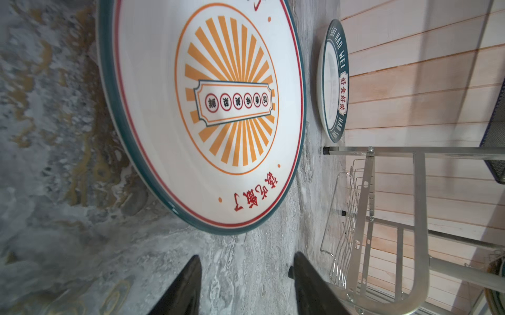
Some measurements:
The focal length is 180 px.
**Question:** Give me the depth of the plate at (332, 83). Tell me briefly.
**Answer:** Looks like 14.9 inches.

**Question:** Tell me the along-axis distance from the gripper's tips to the dish rack at (348, 285). Tell me briefly.
**Answer:** 2.9 inches forward.

**Question:** From the gripper's perspective, how far above or below its aim is the dish rack at (348, 285)? Answer in a sentence.
**Answer:** Shift 6.0 inches down to line up.

**Question:** In the wrist camera image, what side-to-side and up-down translation aligns the tool tip with the plate at (332, 83)? Tell me briefly.
**Answer:** Approximately 7.1 inches to the right and 2.2 inches up.

**Question:** left or right of the gripper, the dish rack at (348, 285)? Tell me briefly.
**Answer:** Right.

